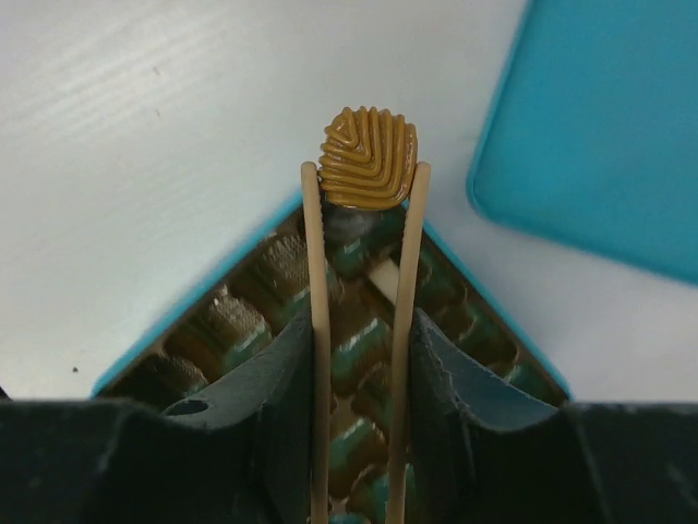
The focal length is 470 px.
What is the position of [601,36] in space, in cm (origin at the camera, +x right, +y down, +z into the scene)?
(13.7, -12.2, 24.9)

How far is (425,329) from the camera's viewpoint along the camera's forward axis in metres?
0.118

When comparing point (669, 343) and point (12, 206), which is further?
point (669, 343)

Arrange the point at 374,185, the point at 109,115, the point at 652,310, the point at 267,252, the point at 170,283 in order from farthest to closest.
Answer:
the point at 652,310, the point at 170,283, the point at 109,115, the point at 267,252, the point at 374,185

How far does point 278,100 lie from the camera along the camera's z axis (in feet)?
0.819

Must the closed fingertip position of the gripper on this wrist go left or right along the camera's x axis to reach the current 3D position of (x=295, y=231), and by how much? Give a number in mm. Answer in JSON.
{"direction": "left", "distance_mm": 28}

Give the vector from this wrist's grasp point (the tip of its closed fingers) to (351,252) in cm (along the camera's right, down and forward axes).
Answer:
(-0.3, -2.2, 8.3)

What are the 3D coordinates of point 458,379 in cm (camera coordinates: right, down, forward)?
(2.1, 2.2, 8.7)

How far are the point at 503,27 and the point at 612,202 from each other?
11.8cm

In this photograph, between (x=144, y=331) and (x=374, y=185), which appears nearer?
(x=374, y=185)

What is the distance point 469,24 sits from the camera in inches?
9.70

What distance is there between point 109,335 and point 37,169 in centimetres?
9.7

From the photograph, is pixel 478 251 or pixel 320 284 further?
pixel 478 251

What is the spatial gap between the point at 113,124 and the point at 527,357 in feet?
0.802

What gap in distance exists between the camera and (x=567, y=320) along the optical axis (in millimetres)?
290

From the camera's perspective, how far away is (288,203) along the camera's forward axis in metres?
0.262

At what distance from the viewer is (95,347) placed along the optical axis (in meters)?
0.275

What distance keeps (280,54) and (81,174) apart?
0.402 ft

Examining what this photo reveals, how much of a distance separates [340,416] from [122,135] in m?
0.185

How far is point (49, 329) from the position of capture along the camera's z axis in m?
0.271

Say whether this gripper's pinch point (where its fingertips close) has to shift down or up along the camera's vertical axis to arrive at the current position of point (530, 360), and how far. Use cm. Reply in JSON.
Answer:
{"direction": "down", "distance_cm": 3.3}

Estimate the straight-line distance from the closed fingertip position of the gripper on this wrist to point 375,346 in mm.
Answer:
99

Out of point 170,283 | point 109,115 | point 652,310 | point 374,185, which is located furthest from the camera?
point 652,310

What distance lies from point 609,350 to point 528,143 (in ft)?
0.478

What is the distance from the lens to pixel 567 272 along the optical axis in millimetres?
282

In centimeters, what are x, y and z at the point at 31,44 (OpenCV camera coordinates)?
(-15.7, -10.7, 23.7)

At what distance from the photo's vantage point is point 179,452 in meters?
0.041
